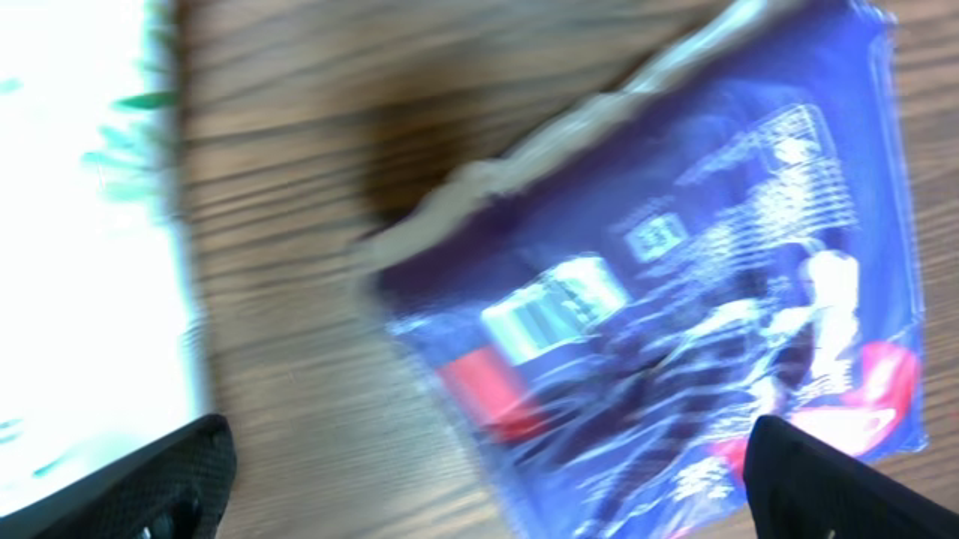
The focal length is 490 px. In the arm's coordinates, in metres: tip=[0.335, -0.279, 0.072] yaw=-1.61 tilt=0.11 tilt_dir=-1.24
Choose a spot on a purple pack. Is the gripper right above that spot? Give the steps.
Purple pack: at (645, 286)
Where the gripper would land: (468, 380)
Error right in the image ≈ 0.038 m
Error up in the image ≈ 0.024 m
Image right, in the arm's axes = (cos(yaw), sin(yaw)) = (cos(-1.61), sin(-1.61)) = (-0.039, -0.999)
Image up, in the arm's axes = (-sin(yaw), cos(yaw)) = (0.999, -0.039)
Move = error right × image right + error up × image up = 0.038 × (-0.039, -0.999) + 0.024 × (0.999, -0.039) = (0.022, -0.039) m
Goal = tip + move = (0.335, -0.279) + (0.022, -0.039) = (0.357, -0.318) m
Distance to move = √(0.022² + (-0.039)²) = 0.045 m
Lined up (within 0.02 m)? 0.045 ≥ 0.02, so no
